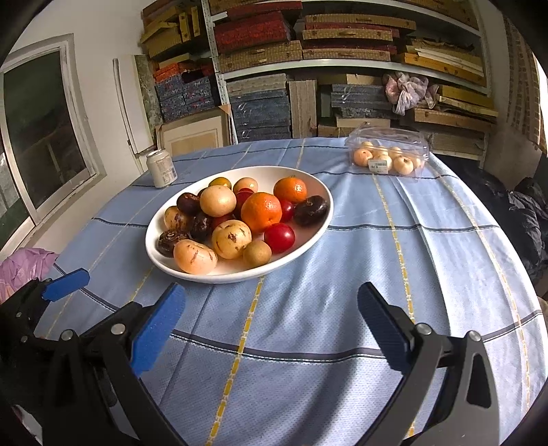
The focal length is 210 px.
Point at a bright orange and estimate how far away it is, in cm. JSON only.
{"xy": [261, 209], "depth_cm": 22.8}
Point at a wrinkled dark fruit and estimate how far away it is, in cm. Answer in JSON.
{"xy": [312, 209], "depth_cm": 23.6}
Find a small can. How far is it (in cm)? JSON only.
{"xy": [158, 161], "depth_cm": 43.0}
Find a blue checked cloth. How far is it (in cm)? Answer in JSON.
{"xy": [311, 377], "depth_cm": 13.0}
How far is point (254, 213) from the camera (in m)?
0.228
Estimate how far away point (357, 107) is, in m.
1.039
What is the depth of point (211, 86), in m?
1.207
